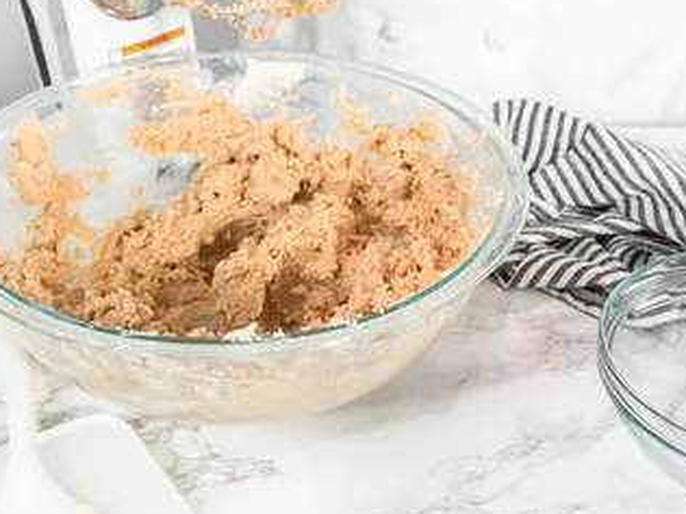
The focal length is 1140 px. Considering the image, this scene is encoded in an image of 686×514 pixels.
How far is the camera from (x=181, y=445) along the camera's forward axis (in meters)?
0.63

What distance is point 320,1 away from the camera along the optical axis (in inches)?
26.7

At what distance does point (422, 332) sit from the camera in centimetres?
59

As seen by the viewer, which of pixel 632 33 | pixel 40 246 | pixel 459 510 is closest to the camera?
pixel 459 510

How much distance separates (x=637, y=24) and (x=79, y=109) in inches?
21.5

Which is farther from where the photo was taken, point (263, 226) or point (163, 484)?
point (263, 226)

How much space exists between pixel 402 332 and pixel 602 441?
14 cm

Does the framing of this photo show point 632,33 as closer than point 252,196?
No

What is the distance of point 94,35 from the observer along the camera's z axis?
733mm

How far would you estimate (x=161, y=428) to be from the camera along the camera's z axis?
64 cm

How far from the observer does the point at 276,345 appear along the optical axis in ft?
1.77

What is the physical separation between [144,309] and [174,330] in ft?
0.07

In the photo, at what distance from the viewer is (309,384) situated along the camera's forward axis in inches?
22.4

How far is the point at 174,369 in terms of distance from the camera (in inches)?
21.8

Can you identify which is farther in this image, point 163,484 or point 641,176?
point 641,176

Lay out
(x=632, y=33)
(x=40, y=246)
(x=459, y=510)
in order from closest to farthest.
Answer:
(x=459, y=510), (x=40, y=246), (x=632, y=33)

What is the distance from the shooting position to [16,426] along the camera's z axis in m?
0.60

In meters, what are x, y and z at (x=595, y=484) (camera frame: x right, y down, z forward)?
(0.13, 0.12, 0.59)

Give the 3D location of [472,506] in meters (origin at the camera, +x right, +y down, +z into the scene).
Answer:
(0.07, 0.13, 0.58)

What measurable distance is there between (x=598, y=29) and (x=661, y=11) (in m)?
0.06

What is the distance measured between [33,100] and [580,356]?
1.21 ft

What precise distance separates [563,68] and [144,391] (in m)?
0.60

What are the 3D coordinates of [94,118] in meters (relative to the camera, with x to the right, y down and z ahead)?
(-0.16, -0.09, 0.73)
